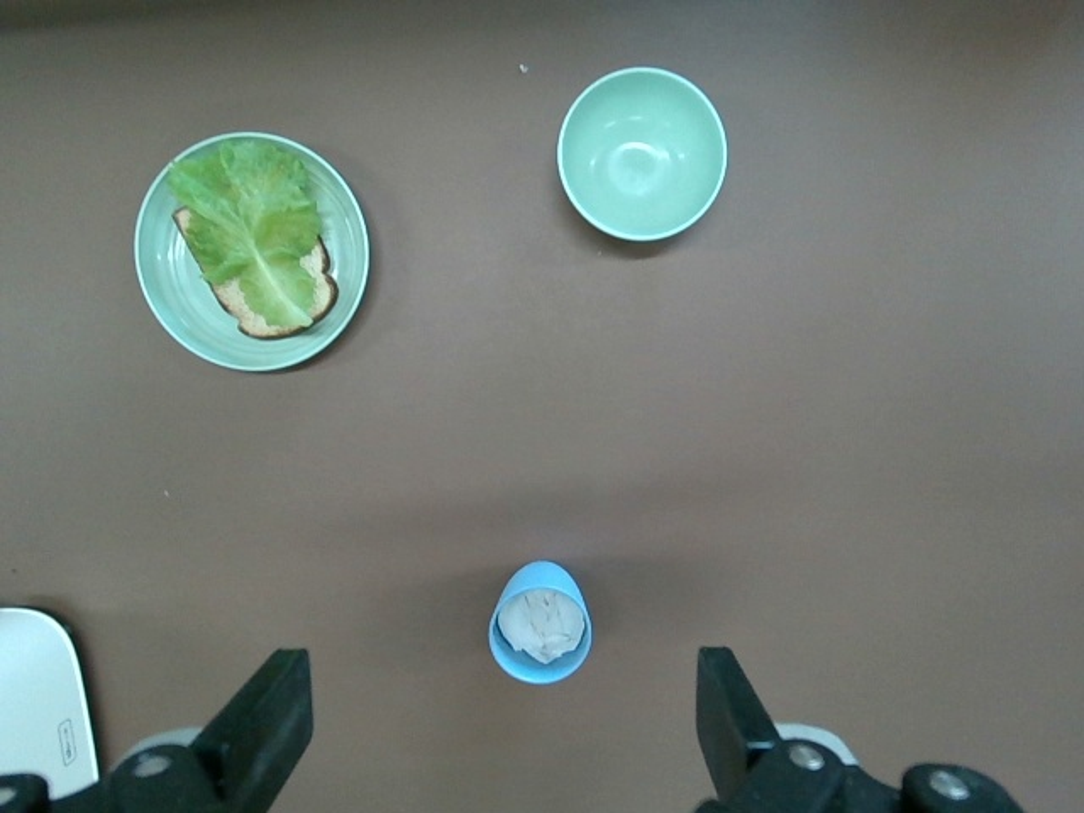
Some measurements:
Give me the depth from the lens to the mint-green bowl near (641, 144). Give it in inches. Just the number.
21.8
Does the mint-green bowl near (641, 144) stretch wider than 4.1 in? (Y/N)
Y
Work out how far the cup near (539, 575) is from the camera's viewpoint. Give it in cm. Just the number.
53.9
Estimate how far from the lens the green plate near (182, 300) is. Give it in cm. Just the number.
57.2
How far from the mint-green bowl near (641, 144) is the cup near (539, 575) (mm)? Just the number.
371
